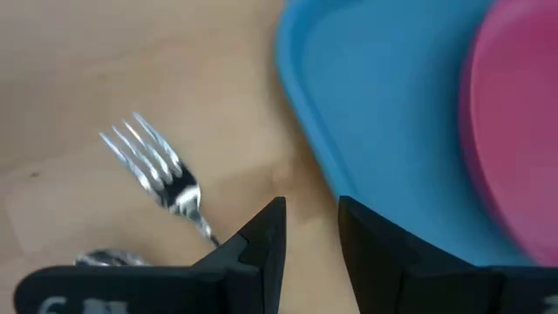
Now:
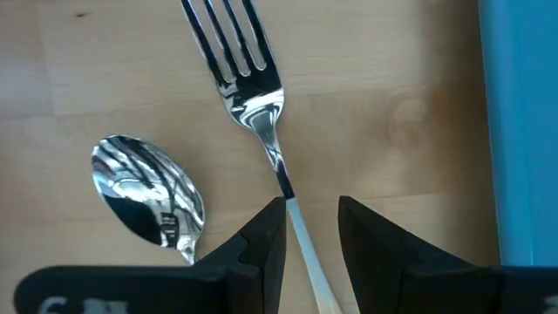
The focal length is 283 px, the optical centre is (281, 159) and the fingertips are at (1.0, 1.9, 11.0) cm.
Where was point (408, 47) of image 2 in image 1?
[268, 136]
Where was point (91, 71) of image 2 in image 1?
[51, 211]
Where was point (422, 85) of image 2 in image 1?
[285, 156]
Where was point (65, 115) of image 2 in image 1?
[33, 251]
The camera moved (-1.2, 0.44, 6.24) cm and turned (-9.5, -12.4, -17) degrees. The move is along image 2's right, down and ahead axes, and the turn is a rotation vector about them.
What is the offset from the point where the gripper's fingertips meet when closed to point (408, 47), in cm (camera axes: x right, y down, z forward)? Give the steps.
In image 1: (268, 136)
Lens distortion: small
Without the rotation = (268, 136) rotated by (9.5, 12.4, 17) degrees = (344, 94)
Shift in x = 344 − 408 = -64 px
Pixels from centre = 344 − 281 = 63 px
Depth = (focal length × move right − pixels from centre × move ahead) ÷ shift = (283 × (-1.2) − 63 × 6.24) ÷ (-64) = (-339.6 − 393.12) ÷ (-64) = -732.72 ÷ (-64) = 11.4 cm
Right of the camera = (x − centre x) × depth ÷ focal length = (408 − 281) × 11.4 ÷ 283 = 5.1 cm
Down from the camera = (y − centre y) × depth ÷ focal length = (47 − 159) × 11.4 ÷ 283 = -4.5 cm
From the fingertips = (right, down, depth) − fingertips = (5.1, -4.5, 11.4) − (1.0, 1.9, 11.0) = (4.1, -6.4, 0.4) cm
Between the fingers? no
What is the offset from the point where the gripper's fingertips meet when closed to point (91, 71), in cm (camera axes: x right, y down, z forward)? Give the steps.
In image 1: (51, 211)
Lens distortion: small
Without the rotation = (51, 211) rotated by (9.5, 12.4, 17) degrees = (140, 108)
Shift in x = 140 − 91 = 49 px
Pixels from centre = 140 − 281 = -141 px
Depth = (focal length × move right − pixels from centre × move ahead) ÷ shift = (283 × (-1.2) − (-141) × 6.24) ÷ 49 = (-339.6 − (-879.84)) ÷ 49 = 540.24 ÷ 49 = 11.0 cm
Right of the camera = (x − centre x) × depth ÷ focal length = (91 − 281) × 11.0 ÷ 283 = -7.4 cm
Down from the camera = (y − centre y) × depth ÷ focal length = (71 − 159) × 11.0 ÷ 283 = -3.4 cm
From the fingertips = (right, down, depth) − fingertips = (-7.4, -3.4, 11.0) − (1.0, 1.9, 11.0) = (-8.4, -5.3, 0.0) cm
Between the fingers? no
